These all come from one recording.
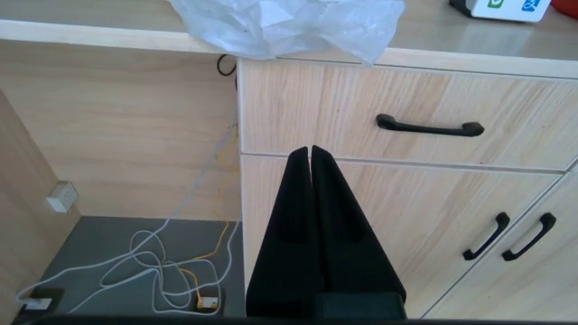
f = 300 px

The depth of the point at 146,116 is 901 mm.
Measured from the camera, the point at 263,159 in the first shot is 391 mm away.
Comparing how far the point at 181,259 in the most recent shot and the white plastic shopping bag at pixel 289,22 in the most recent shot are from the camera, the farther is the point at 181,259 in the most recent shot.
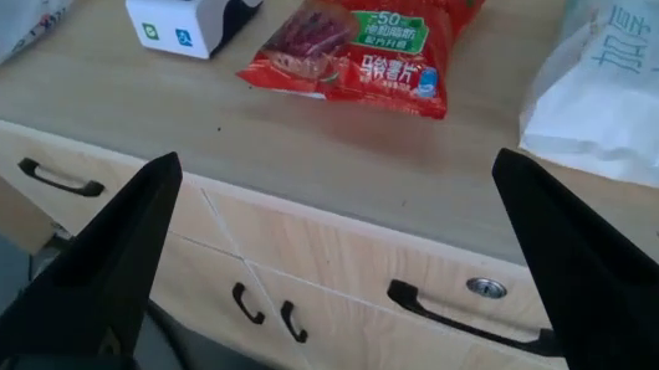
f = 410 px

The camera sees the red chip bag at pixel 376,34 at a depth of 283 mm.
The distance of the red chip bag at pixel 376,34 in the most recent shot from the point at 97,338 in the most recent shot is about 263 mm.
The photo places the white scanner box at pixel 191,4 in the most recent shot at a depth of 355 mm.
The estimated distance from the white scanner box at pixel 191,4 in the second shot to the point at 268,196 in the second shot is 202 mm.
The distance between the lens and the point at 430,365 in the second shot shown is 420 mm.
